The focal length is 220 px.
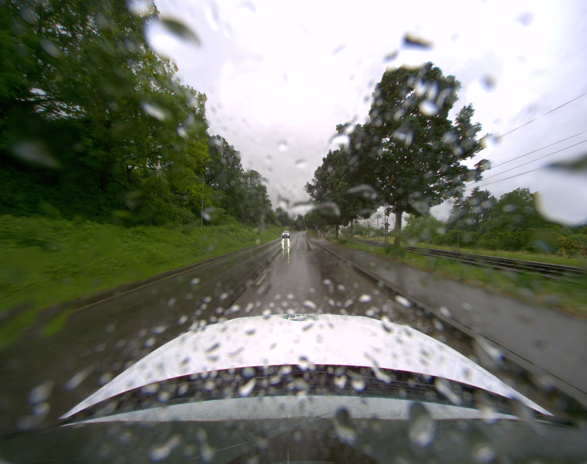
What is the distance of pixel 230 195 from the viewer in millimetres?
38841

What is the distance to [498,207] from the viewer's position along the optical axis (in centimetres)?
5542

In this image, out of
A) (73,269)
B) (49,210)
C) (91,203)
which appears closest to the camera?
(73,269)

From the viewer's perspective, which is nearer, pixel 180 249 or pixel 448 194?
pixel 448 194

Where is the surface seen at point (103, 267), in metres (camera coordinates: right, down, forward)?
(-5.99, 1.13, 6.77)

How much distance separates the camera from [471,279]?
570 cm

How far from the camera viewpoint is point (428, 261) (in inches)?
297

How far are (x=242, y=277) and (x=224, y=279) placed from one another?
622 millimetres

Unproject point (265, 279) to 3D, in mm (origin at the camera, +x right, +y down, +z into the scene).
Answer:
(-1064, 1588, 7328)

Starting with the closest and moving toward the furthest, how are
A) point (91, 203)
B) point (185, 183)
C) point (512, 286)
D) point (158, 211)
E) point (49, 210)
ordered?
point (512, 286)
point (49, 210)
point (91, 203)
point (185, 183)
point (158, 211)

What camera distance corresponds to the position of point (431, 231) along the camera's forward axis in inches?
2477

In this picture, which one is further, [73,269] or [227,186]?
[227,186]

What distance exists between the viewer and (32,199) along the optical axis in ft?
34.4

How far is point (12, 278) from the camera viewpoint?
4.82 metres

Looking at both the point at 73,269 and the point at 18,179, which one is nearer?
the point at 73,269

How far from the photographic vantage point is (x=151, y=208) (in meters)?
18.3

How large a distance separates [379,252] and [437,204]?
12.8 feet

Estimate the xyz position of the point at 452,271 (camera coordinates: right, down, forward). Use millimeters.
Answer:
(4544, 1186, 6440)

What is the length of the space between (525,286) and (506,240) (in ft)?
122

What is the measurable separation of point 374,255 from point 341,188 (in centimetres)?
981

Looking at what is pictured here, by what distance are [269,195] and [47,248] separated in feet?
167

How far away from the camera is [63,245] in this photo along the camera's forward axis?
21.2 feet

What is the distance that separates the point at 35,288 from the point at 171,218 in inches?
708
